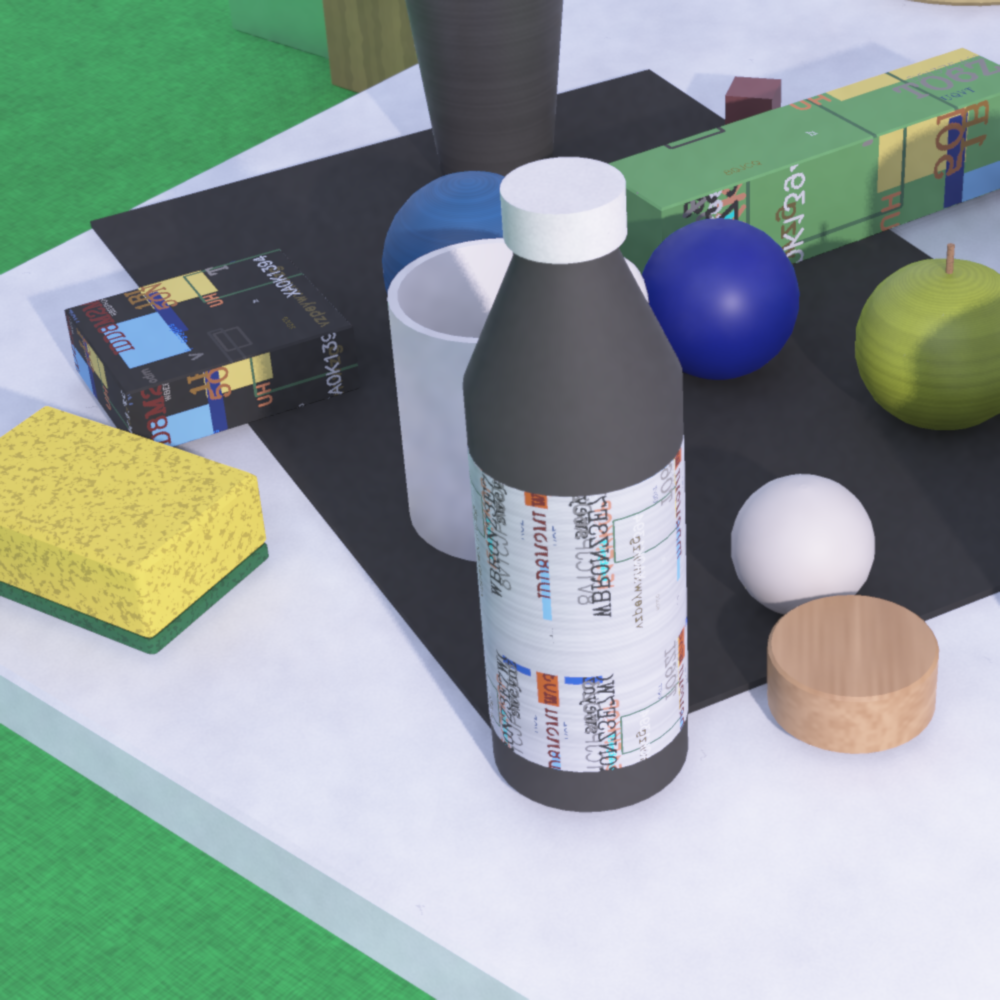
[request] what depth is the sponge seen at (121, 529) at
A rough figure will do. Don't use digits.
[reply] sixty-seven centimetres
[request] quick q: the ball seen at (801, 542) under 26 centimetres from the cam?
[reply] no
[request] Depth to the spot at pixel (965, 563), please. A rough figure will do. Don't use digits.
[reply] sixty-eight centimetres
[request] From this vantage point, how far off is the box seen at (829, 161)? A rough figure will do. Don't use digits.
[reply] eighty-two centimetres
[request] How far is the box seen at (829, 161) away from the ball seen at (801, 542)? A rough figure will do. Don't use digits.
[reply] twenty-four centimetres
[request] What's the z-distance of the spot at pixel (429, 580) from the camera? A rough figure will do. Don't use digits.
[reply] sixty-nine centimetres
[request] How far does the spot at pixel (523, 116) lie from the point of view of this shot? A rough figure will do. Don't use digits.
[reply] eighty-eight centimetres
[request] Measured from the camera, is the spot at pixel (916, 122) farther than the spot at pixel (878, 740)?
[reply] yes
